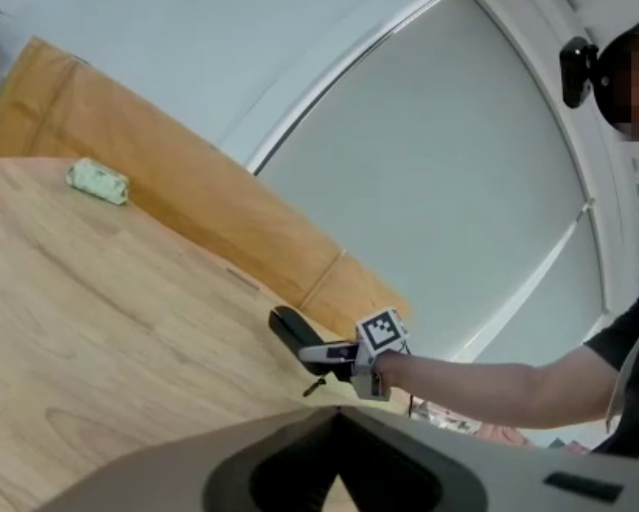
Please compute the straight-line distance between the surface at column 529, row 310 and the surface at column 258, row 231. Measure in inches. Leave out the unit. 78.4
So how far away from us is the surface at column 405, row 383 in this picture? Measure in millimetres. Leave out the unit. 345
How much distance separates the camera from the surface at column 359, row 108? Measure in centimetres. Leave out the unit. 89.5
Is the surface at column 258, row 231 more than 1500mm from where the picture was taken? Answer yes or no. No.
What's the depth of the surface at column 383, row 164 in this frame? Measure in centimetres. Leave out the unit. 97.4
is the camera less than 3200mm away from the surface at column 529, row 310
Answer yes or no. Yes.
